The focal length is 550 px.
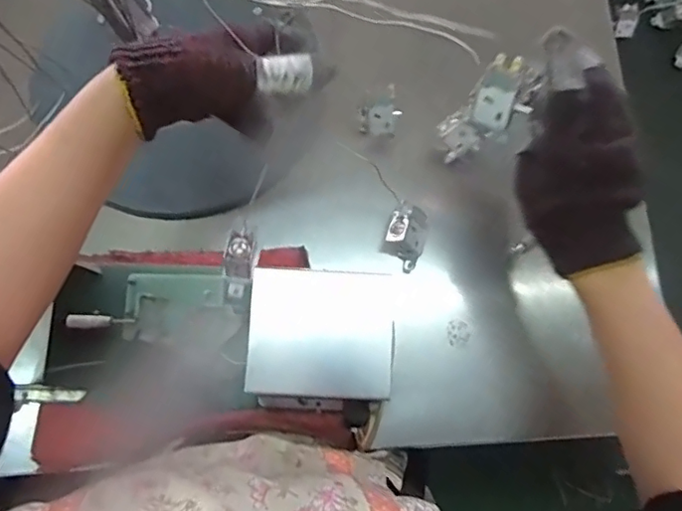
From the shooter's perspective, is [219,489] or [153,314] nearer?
[219,489]

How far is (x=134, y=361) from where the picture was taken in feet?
1.81

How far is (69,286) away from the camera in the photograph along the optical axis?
556mm

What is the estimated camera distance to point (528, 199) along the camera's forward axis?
0.44m

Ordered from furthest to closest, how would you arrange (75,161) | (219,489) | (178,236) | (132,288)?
(178,236)
(132,288)
(75,161)
(219,489)

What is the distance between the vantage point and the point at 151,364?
1.817ft

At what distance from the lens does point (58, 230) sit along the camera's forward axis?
0.36 m

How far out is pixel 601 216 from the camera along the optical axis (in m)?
0.42

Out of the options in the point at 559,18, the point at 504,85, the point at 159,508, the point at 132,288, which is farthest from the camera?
the point at 559,18

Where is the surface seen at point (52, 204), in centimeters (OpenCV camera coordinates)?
(-18.8, -3.3, 35.8)

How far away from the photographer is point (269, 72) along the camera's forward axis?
0.39 metres

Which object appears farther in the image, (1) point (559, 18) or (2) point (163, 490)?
(1) point (559, 18)

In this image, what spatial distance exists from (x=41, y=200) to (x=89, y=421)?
0.27 metres

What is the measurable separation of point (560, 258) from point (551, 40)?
16.5 cm

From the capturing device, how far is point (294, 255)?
570 millimetres

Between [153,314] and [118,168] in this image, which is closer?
[118,168]

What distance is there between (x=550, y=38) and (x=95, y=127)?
0.33 m

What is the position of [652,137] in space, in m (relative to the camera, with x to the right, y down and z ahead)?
(0.545, -0.206, 0.965)

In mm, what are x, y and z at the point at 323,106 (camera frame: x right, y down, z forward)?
(-19, -166, 614)

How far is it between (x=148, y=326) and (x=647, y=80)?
2.981 ft

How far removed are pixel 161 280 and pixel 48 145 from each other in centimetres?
19.3

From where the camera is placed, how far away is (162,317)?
52.3cm

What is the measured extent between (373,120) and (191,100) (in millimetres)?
230
